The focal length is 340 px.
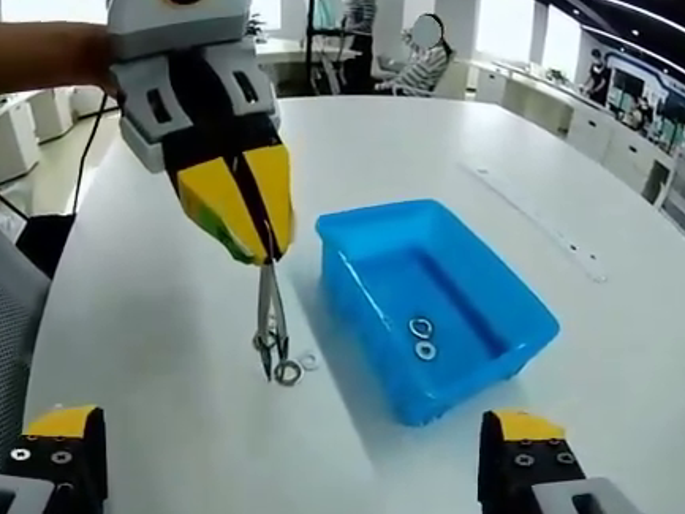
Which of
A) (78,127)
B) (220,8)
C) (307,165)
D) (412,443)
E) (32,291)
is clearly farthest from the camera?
(78,127)

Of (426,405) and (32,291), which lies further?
(32,291)

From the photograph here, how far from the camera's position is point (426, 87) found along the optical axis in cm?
195.4

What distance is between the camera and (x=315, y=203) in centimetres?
38.0

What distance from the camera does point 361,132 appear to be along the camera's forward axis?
592 mm

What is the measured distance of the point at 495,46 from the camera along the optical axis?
380.2 cm

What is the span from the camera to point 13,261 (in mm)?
198

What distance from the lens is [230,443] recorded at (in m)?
0.167

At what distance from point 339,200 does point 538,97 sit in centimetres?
317.6

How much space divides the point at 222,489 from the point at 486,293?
0.235m

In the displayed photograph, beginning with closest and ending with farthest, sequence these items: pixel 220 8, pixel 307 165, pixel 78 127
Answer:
pixel 220 8 < pixel 307 165 < pixel 78 127

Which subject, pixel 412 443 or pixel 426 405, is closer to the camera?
pixel 426 405

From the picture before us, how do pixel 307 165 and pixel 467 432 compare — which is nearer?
pixel 467 432

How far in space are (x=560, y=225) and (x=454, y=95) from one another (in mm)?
3966

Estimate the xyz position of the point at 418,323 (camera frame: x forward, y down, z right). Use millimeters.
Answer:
(252, 51, 60)

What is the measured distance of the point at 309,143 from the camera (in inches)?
20.67

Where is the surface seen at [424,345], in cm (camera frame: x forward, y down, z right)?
(23.5, 6.4, 6.1)

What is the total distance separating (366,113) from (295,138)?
0.809 feet

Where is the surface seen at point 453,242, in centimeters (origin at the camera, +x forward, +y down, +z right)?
(28.6, -1.3, 9.9)

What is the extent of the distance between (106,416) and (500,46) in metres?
5.505

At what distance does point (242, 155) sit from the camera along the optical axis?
0.135 m

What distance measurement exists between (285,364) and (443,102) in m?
0.945

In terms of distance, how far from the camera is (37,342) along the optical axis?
186 mm
